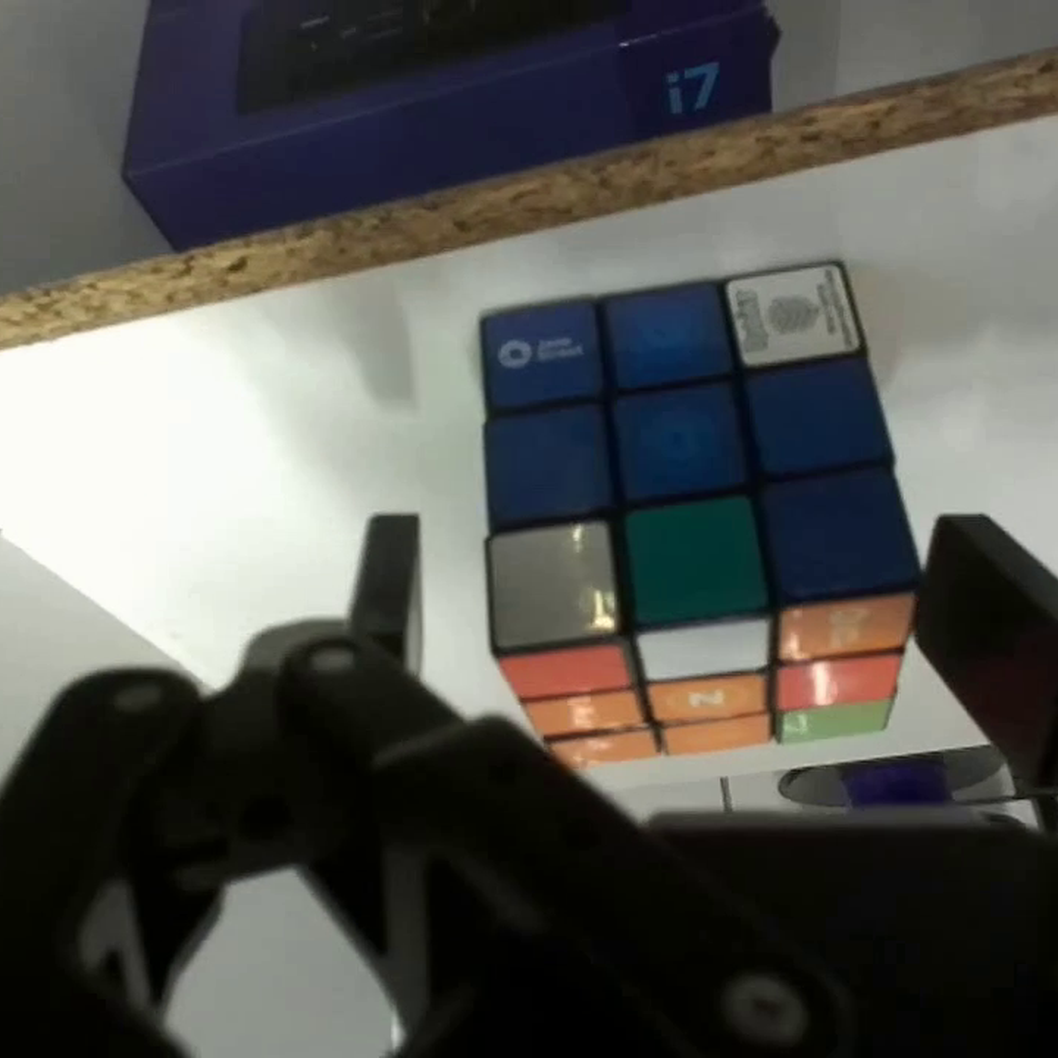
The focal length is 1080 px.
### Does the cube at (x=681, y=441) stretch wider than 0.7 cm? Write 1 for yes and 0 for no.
1

